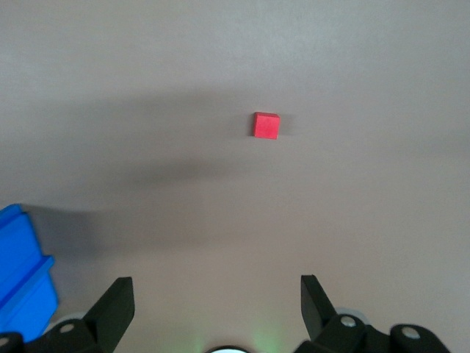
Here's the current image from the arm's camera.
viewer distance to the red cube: 44.0 centimetres
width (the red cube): 3.8 centimetres
